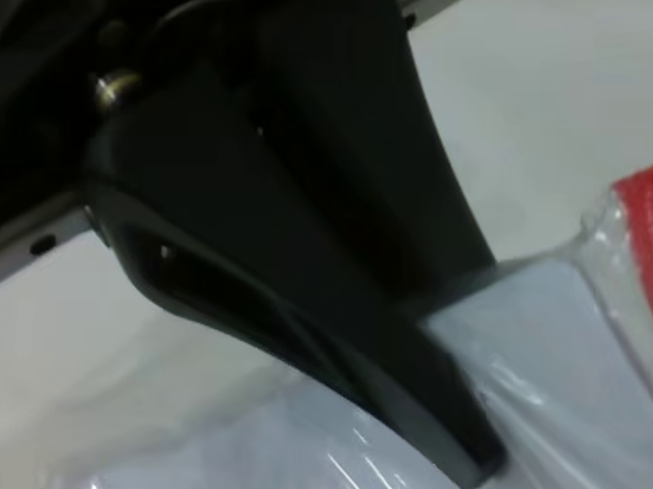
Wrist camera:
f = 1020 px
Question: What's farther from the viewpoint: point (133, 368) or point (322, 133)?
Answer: Point (133, 368)

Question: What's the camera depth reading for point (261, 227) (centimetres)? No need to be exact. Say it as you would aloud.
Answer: Fourteen centimetres

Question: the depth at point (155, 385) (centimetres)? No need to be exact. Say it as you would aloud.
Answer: Thirty-nine centimetres

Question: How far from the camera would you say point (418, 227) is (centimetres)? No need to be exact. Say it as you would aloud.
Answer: Fifteen centimetres

